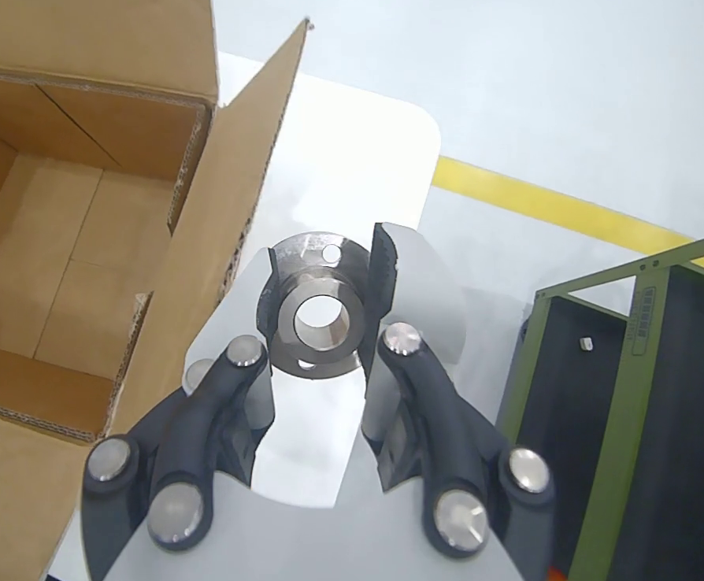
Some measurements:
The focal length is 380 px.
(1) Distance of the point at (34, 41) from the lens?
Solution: 23.2 cm
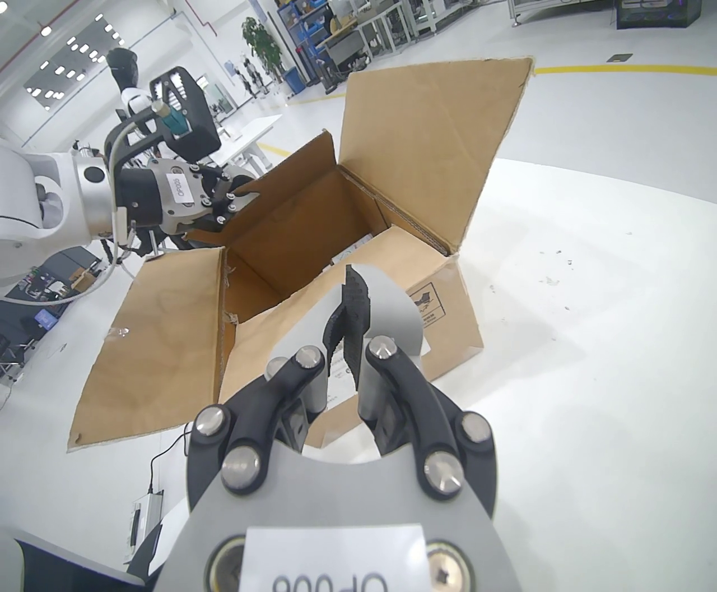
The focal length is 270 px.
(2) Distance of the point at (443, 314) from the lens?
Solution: 23.9 cm
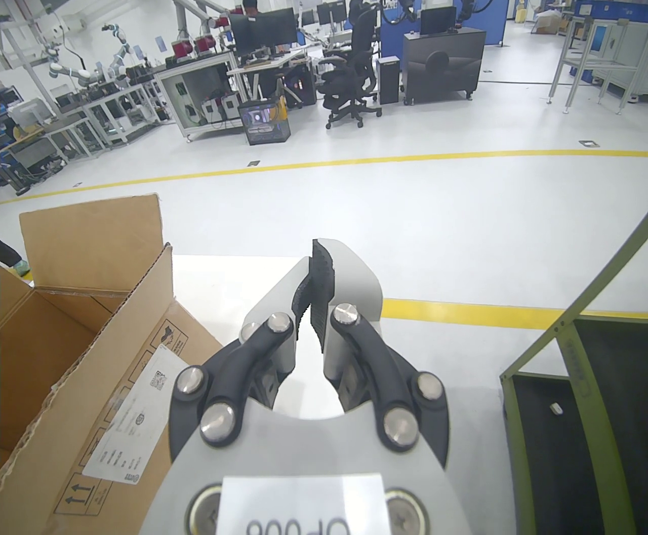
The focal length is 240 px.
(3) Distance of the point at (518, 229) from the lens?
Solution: 100.3 cm
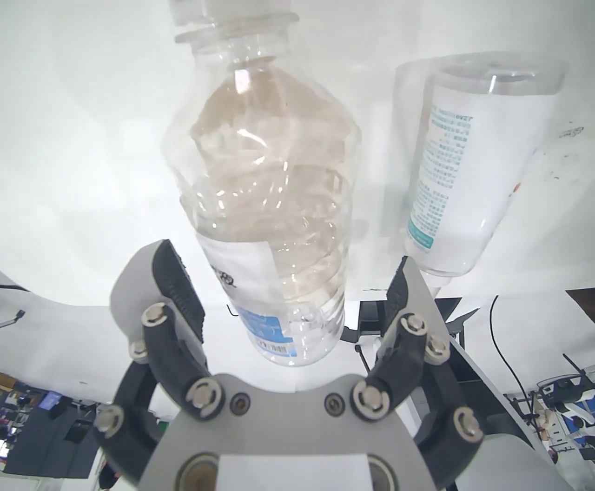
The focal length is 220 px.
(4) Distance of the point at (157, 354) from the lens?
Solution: 7.0 cm
